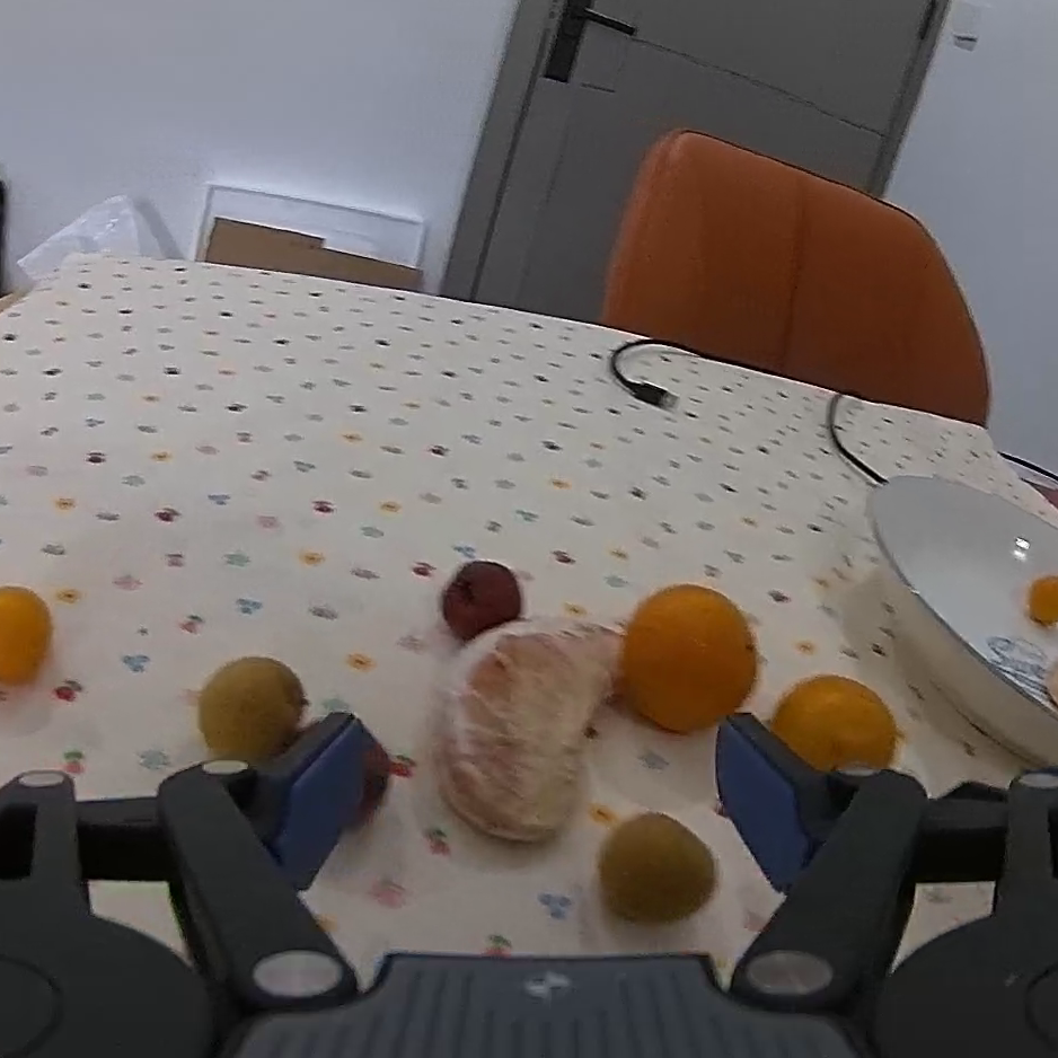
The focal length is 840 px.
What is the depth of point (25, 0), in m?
1.236
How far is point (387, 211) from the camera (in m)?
1.633
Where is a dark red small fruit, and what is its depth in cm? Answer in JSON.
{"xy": [482, 598], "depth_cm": 24.9}
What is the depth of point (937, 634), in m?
0.273
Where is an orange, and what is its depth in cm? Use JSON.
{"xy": [688, 675], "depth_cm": 23.1}
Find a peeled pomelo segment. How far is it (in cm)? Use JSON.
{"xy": [526, 690], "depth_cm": 21.8}
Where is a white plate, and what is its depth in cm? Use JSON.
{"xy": [963, 557], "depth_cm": 38.3}
